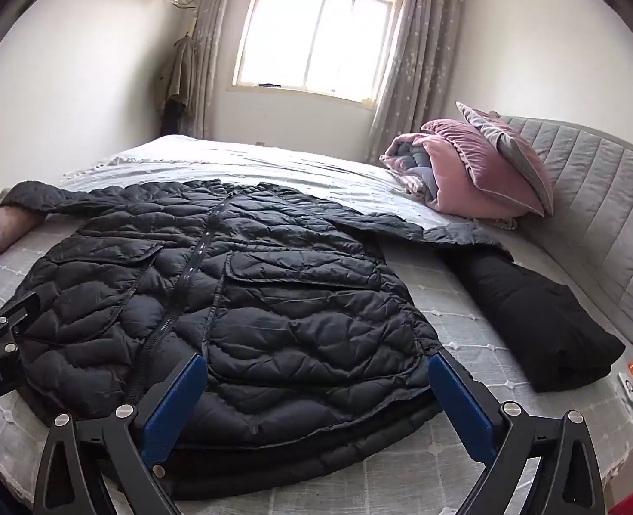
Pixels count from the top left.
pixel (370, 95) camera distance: 237.5 cm
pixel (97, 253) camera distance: 24.9 cm
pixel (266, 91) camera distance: 225.0 cm
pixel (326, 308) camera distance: 28.3 cm
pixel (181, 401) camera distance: 7.7 cm
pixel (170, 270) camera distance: 28.2 cm
